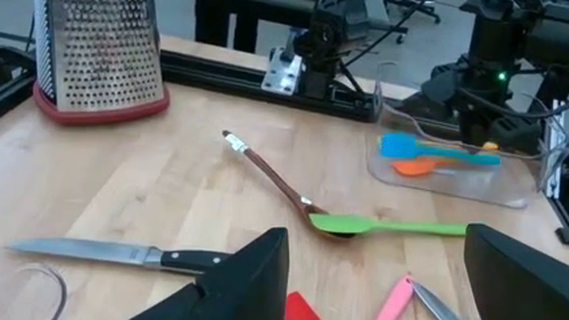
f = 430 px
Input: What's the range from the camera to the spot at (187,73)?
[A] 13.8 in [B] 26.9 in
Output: [B] 26.9 in
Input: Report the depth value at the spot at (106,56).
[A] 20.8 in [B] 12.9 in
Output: [A] 20.8 in
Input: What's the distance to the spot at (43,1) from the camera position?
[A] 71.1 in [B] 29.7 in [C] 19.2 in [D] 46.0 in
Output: [C] 19.2 in
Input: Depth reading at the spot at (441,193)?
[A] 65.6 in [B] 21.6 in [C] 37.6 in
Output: [B] 21.6 in
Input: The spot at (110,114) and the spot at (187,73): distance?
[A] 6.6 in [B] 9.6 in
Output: [A] 6.6 in
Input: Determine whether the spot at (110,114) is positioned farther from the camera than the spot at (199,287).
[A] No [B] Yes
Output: [B] Yes
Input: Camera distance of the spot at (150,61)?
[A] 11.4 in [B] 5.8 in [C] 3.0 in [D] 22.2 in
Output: [D] 22.2 in
